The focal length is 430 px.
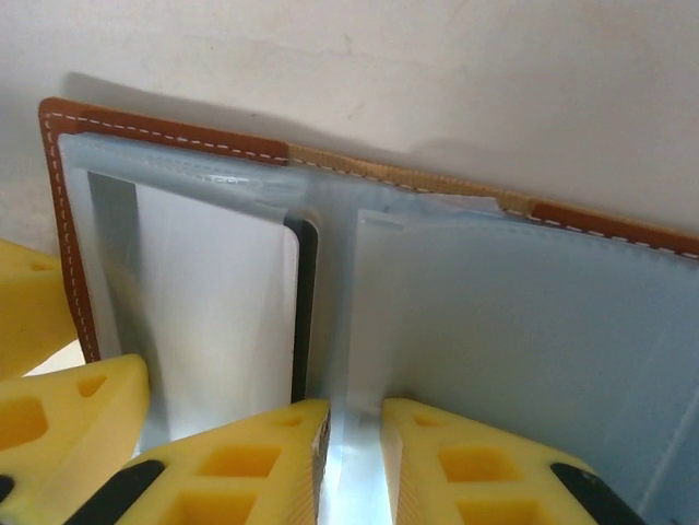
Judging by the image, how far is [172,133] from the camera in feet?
0.272

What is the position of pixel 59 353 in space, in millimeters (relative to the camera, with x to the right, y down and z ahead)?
(-93, 29, 137)

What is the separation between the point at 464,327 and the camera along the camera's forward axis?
0.074 m

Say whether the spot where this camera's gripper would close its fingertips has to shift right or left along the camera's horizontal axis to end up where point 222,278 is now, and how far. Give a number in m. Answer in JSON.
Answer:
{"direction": "left", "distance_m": 0.025}

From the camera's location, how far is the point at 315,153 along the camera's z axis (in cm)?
7.6

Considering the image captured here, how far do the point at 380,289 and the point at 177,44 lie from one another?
60mm

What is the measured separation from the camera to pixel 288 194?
76 millimetres

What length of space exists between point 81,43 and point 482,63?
0.083 m

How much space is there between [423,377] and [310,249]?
32 millimetres

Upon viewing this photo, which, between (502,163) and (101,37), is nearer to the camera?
(502,163)

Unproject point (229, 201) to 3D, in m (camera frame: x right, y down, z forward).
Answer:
(-0.021, -0.011, 0.077)

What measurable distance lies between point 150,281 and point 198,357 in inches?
0.75

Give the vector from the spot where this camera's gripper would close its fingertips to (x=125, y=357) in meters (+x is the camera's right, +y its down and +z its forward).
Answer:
(-0.051, -0.012, 0.002)

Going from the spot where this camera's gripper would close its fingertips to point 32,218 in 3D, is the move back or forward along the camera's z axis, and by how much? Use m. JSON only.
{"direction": "forward", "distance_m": 0.024}

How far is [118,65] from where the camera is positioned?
88mm

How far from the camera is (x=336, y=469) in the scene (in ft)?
0.315

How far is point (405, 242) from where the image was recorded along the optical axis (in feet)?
0.239

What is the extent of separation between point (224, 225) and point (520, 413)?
0.208ft

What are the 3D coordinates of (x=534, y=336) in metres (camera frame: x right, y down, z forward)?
(0.031, 0.012, 0.071)

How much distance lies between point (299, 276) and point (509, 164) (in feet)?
0.132

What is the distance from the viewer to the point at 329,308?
0.271 ft

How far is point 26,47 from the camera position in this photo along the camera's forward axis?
9.6cm

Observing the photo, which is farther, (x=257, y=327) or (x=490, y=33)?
(x=257, y=327)

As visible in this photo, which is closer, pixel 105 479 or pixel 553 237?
pixel 553 237

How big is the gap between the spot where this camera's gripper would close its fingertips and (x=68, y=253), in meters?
0.077
